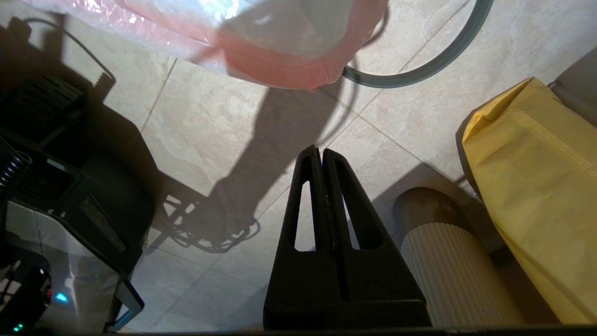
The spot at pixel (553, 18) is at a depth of 43.4 cm.
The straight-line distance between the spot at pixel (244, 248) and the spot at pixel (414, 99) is 53.8 cm.
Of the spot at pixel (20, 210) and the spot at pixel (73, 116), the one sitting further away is the spot at pixel (73, 116).
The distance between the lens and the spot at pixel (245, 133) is 57.6 cm.
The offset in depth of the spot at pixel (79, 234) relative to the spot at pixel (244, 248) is -39.6 cm.
